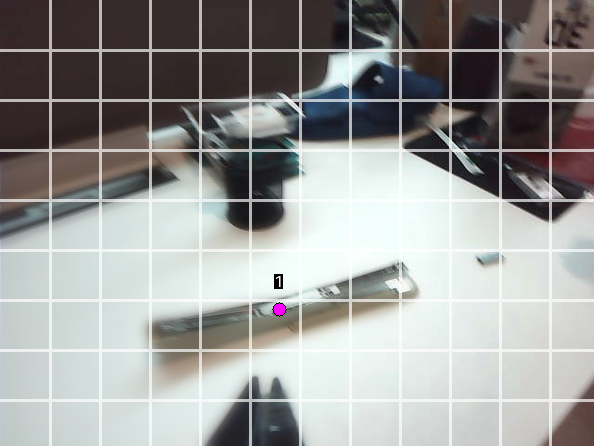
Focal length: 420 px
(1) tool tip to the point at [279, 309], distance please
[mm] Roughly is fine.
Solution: 336 mm
